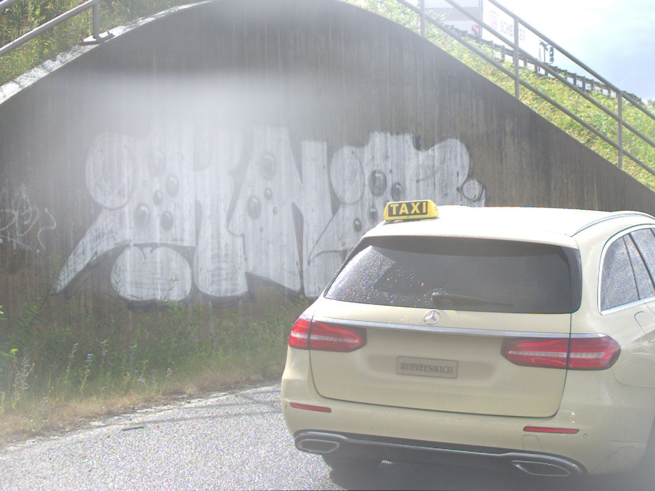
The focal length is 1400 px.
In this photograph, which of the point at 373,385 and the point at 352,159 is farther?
the point at 352,159

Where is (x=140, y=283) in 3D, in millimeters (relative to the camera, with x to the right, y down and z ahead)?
(-1771, 357, 13275)

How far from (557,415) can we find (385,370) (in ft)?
2.77

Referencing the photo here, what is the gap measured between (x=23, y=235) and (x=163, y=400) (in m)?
2.59

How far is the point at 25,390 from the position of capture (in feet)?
36.1

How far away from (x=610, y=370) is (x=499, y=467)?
0.65m

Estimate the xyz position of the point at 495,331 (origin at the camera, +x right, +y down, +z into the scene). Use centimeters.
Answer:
(75, 38, 628)

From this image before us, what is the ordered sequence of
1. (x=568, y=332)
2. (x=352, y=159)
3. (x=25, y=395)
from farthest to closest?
1. (x=352, y=159)
2. (x=25, y=395)
3. (x=568, y=332)

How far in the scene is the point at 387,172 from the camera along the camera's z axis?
53.7ft

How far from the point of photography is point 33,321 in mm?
11729

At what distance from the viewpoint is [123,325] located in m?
11.9

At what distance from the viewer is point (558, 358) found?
6.15 m

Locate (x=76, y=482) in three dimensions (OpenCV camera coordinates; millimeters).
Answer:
(-1362, 1278, 7637)

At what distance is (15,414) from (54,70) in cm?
418

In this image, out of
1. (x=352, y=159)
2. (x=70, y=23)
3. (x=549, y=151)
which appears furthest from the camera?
(x=549, y=151)

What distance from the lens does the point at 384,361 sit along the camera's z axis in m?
6.50

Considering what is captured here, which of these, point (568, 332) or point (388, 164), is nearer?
point (568, 332)

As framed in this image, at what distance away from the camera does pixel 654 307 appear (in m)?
6.83

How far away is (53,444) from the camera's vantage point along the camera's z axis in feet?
28.1

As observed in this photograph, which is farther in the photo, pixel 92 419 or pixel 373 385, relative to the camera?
pixel 92 419

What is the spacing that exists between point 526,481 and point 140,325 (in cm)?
755

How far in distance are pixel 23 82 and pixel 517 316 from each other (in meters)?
7.52

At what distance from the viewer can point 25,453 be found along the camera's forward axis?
8.37 m
